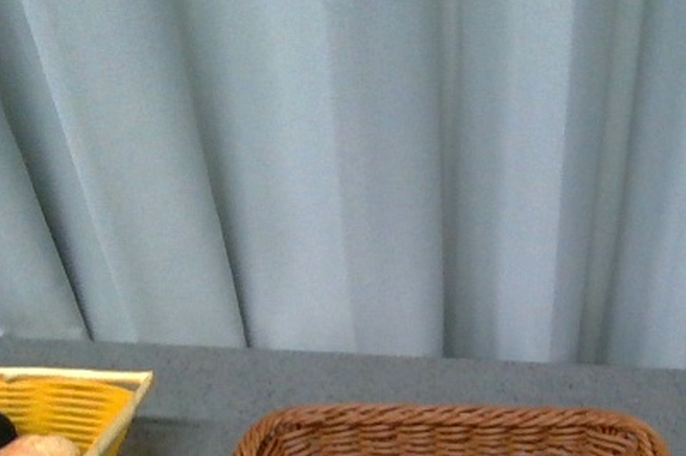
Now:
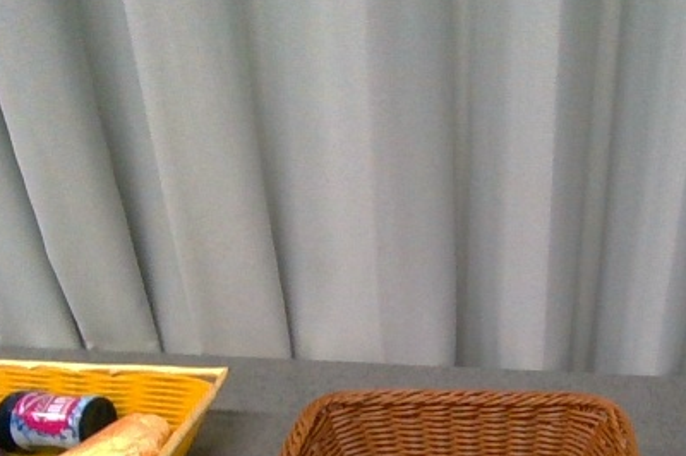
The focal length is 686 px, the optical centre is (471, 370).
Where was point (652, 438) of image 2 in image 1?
[685, 454]
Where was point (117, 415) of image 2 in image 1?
[14, 433]
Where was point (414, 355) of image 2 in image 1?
[393, 345]
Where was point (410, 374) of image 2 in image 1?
[389, 368]
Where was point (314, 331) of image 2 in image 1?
[272, 318]
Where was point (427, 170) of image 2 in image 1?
[406, 117]
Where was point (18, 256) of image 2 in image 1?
out of view
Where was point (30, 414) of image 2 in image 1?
out of view
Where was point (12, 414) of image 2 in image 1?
out of view
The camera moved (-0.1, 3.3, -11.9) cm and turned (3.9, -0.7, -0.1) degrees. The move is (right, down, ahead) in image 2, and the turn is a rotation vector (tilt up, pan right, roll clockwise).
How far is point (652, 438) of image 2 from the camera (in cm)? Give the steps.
Match in image 1: (685, 454)
Lens distortion: small
Without the rotation = (685, 454) rotated by (-3.9, 0.7, 0.1) degrees = (696, 503)
Shift in y = 503 - 438 = 65 px
Pixels from centre = 503 - 370 = 133 px
Depth = (focal length * move down - pixels from centre * move ahead) / shift = (686 * 3.3 - 133 * (-11.9)) / 65 = (2263.8 - (-1582.7)) / 65 = 3846.5 / 65 = 59.2 cm
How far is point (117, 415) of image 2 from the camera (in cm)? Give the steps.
Match in image 1: (14, 433)
Lens distortion: small
Without the rotation = (14, 433) rotated by (-3.9, 0.7, 0.1) degrees = (22, 479)
Shift in x = 22 - 117 = -95 px
Pixels from centre = 22 - 471 = -449 px
Depth = (focal length * move right - pixels from centre * move ahead) / shift = (686 * (-0.1) - (-449) * (-11.9)) / (-95) = (-68.6 - 5343.1) / (-95) = -5411.7 / (-95) = 57.0 cm
